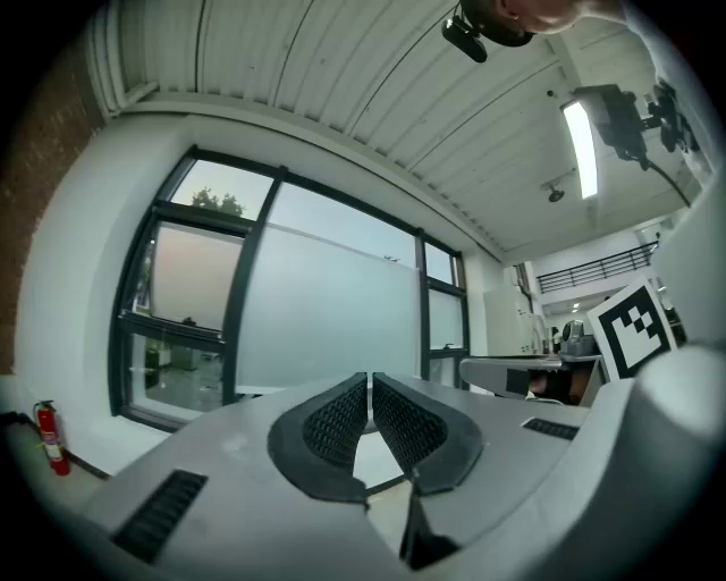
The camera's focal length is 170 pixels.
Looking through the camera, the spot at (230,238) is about 1.11 m away.
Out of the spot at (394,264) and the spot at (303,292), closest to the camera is the spot at (303,292).
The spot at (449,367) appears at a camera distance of 1.75 m.
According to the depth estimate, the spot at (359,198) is 1.68 m from the camera.
